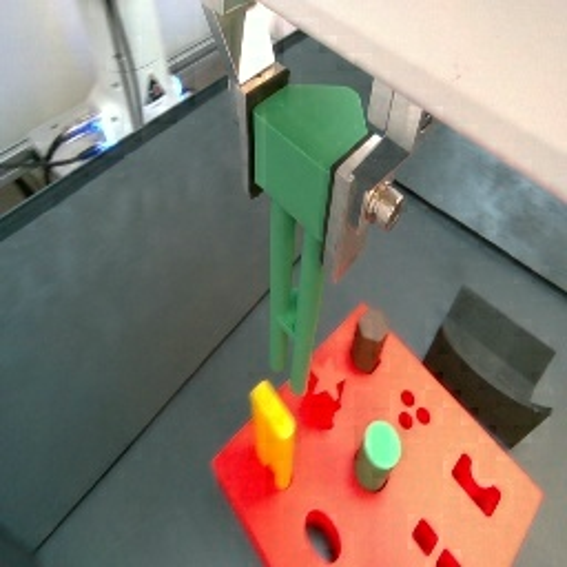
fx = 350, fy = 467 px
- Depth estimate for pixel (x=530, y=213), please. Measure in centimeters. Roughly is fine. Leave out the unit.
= 52
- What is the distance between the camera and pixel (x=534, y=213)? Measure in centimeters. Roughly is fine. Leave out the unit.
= 52
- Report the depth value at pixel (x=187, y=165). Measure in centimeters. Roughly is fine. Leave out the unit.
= 43
